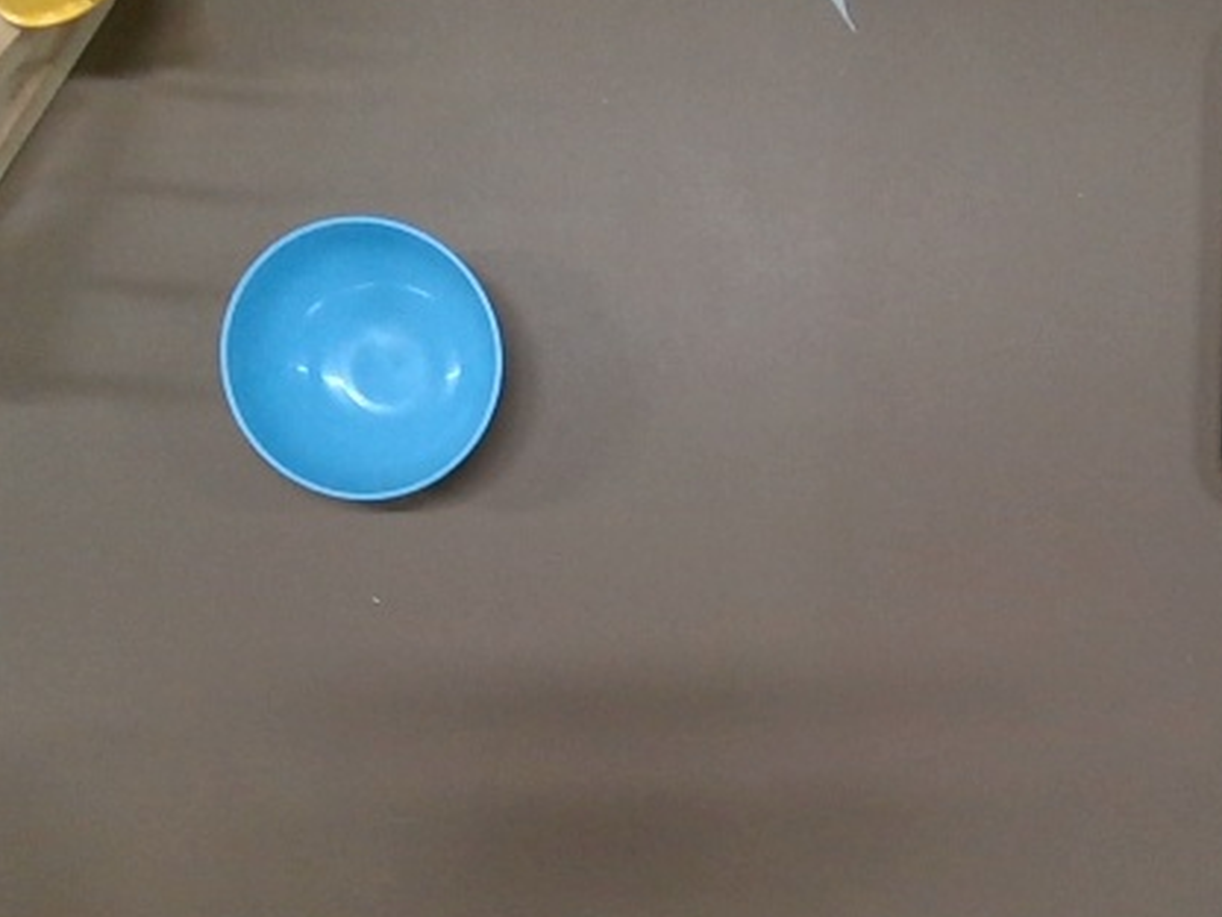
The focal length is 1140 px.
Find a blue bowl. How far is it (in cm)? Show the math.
Pixel: (359, 348)
Opposite edges: (361, 218), (361, 498)
Size in pixels = 498 - 218 = 280 px
Physical size: about 13.4 cm
Distance = focal length * physical size / size in pixels = 1140 * 13.4 / 280 = 54.6 cm
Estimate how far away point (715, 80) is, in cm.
58.1
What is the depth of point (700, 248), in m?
0.59
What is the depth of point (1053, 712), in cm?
61.9
